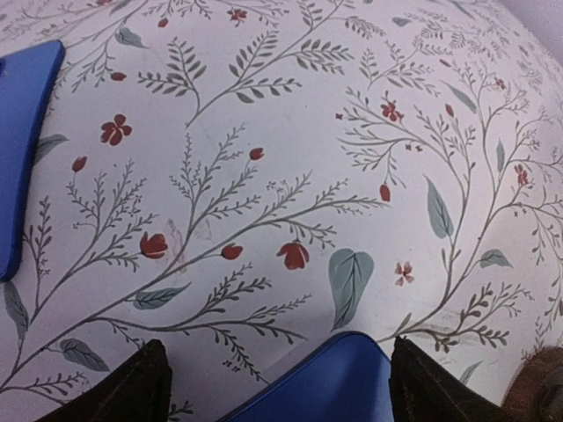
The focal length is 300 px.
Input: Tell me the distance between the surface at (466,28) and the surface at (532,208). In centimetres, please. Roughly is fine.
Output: ~18 cm
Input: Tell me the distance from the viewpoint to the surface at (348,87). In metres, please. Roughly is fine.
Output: ~0.15 m
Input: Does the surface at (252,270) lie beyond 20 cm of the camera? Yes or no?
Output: No
